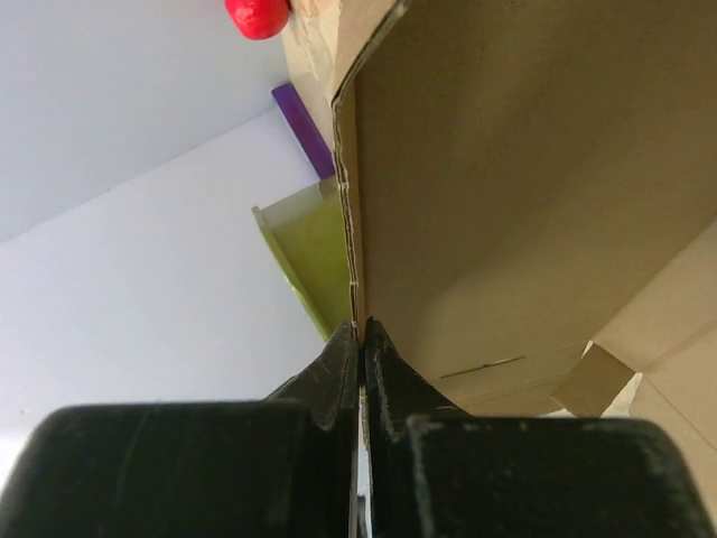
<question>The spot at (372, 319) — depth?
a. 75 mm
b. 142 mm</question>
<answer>b.</answer>
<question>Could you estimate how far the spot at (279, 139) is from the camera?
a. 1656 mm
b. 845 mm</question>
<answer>b.</answer>
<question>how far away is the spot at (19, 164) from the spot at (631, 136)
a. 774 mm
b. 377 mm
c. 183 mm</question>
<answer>a.</answer>
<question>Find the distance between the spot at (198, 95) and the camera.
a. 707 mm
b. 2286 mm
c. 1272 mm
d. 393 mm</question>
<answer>a.</answer>
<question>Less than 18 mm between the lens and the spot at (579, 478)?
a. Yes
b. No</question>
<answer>b.</answer>
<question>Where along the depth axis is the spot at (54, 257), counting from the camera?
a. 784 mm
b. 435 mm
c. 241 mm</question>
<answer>a.</answer>
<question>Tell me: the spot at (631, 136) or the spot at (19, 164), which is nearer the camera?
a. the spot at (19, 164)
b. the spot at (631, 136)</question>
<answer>b.</answer>
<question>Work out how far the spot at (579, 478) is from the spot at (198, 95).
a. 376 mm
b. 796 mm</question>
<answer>b.</answer>
